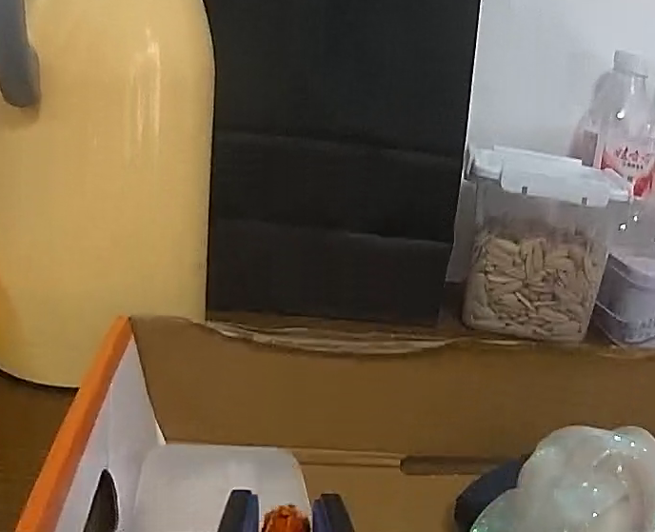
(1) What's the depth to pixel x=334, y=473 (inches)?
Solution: Maybe 12.8 inches.
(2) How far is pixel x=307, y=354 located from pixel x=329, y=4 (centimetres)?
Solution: 26.5 centimetres or so.
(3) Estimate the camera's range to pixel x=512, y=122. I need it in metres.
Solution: That's 0.602 metres.
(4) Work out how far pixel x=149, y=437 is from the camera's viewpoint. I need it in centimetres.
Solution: Approximately 30.5 centimetres.
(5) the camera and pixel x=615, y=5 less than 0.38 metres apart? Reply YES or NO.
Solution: NO
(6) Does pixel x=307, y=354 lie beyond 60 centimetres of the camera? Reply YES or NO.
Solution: NO
